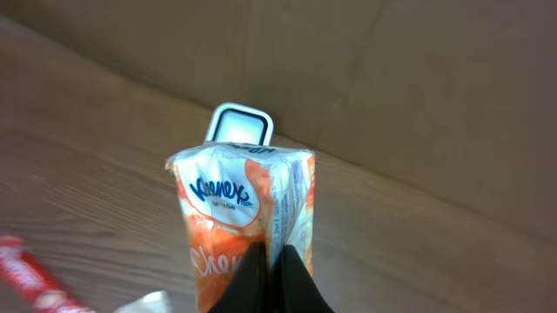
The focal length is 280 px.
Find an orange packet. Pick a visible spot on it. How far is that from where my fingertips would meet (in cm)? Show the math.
Where the fingertips would meet: pixel (275, 258), depth ~ 9.5 cm
Orange packet: pixel (246, 183), depth ~ 9.1 cm
Forward = object depth - fingertip depth = 9.1 - 9.5 = -0.4 cm
Right of the fingertips ~ -0.9 cm
Down from the fingertips ~ -2.6 cm
Total distance = sqrt(forward**2 + right**2 + down**2) = sqrt((-0.4)**2 + (-0.9)**2 + (-2.6)**2) = 2.8 cm
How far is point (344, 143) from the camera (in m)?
0.482
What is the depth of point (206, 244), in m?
0.103
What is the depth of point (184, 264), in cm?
38.2
